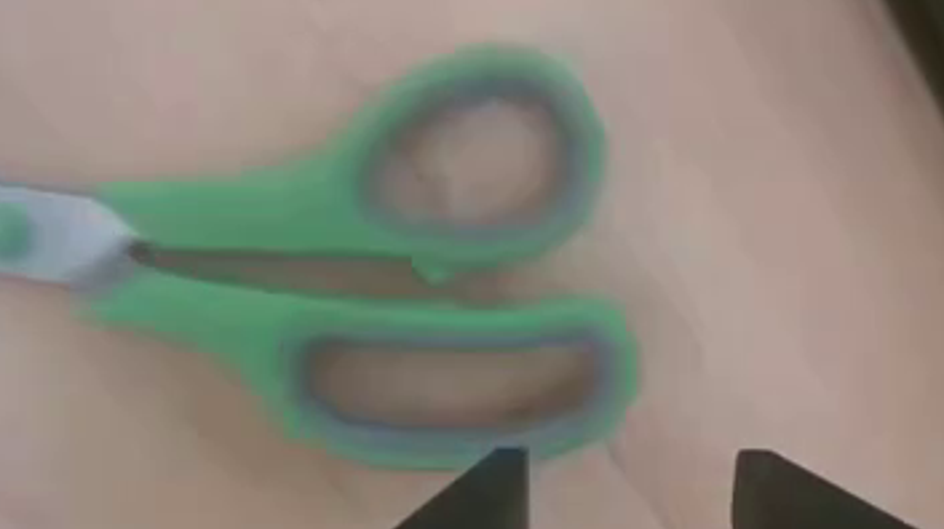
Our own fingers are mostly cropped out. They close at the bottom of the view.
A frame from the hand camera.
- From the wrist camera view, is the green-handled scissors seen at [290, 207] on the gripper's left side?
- Yes
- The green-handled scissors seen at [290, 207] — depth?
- Around 0.158 metres
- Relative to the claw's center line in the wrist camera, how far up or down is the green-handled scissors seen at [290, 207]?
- 0.026 metres up
